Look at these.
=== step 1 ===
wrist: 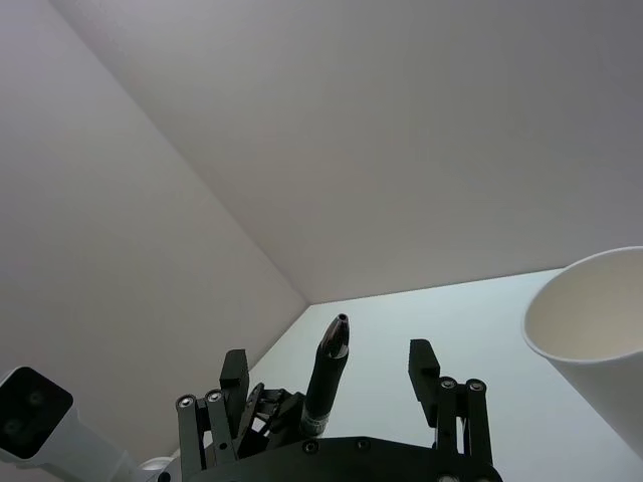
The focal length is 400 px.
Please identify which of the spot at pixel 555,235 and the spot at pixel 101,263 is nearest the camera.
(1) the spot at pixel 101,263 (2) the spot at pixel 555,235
(2)
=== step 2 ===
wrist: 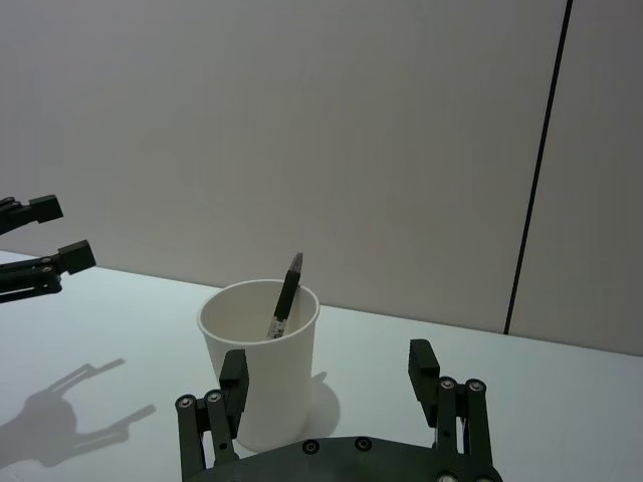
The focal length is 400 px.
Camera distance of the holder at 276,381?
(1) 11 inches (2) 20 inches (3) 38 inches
(1)
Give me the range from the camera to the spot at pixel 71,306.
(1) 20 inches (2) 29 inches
(1)
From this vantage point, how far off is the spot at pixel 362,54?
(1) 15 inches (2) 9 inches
(1)
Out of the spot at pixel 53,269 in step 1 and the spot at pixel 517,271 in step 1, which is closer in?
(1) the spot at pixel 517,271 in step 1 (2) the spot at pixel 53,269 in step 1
(1)
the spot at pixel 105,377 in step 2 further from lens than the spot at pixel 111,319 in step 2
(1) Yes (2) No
(2)
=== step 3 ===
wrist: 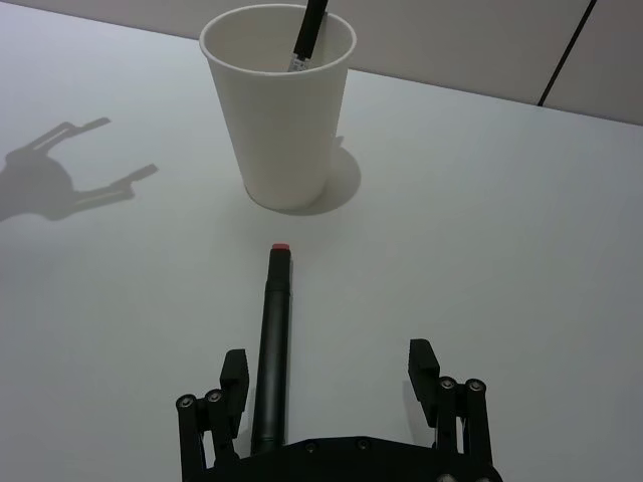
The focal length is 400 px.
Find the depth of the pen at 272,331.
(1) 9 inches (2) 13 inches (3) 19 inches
(1)
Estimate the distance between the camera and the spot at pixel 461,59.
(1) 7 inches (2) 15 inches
(2)
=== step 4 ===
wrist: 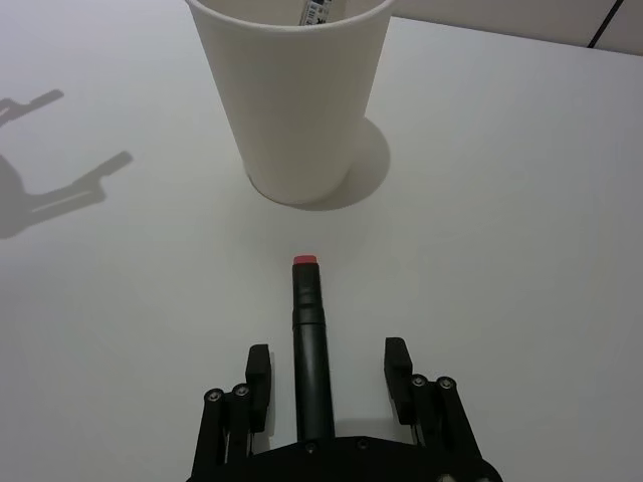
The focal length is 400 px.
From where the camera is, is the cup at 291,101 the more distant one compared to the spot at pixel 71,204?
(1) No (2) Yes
(1)
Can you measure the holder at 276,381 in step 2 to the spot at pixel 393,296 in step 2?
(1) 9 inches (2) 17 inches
(1)
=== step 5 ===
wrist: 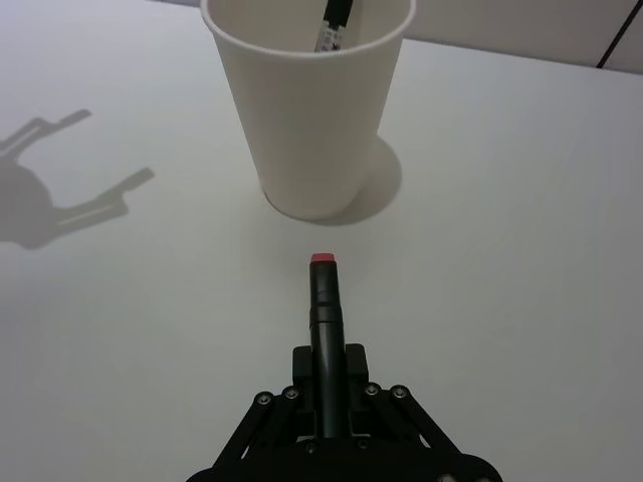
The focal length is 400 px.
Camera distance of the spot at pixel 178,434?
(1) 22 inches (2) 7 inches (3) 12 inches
(2)
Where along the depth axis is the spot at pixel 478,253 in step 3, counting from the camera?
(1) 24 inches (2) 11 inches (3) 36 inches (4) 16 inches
(2)
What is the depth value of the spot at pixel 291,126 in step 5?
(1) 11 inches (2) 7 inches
(2)
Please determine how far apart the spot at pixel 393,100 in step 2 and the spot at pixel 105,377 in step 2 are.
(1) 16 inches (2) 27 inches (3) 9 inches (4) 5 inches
(1)
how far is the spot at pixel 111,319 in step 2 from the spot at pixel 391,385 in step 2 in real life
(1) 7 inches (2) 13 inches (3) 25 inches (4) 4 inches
(2)
